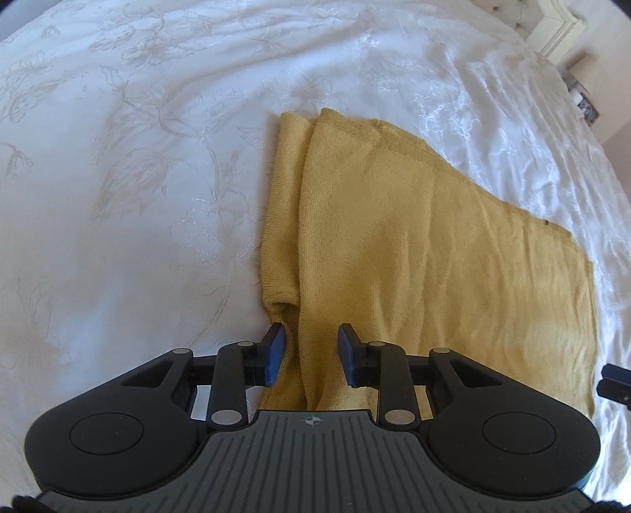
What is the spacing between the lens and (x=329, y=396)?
0.15 m

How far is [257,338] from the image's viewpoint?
0.16 meters

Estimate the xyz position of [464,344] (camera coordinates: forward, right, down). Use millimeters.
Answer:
(194, 114, 60)

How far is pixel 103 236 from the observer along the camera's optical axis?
143 mm

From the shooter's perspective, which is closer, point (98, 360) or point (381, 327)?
point (98, 360)

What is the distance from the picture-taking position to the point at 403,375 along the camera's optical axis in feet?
0.26

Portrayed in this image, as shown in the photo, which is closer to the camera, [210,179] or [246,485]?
[246,485]

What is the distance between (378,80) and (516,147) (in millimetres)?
234

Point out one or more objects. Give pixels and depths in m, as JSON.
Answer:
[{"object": "mustard-yellow knit garment", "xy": [434, 257], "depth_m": 0.209}]

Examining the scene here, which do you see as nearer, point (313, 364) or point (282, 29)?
point (313, 364)

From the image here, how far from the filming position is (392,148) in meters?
0.23

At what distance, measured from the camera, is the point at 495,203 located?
25.8 centimetres

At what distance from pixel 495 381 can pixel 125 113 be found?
0.28 m

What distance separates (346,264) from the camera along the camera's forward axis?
18.7cm

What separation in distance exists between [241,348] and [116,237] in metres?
0.11

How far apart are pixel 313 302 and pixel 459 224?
146 mm

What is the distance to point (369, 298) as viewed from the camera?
18.5 cm

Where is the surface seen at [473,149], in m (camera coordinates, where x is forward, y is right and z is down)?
(0.289, 0.189, -0.135)
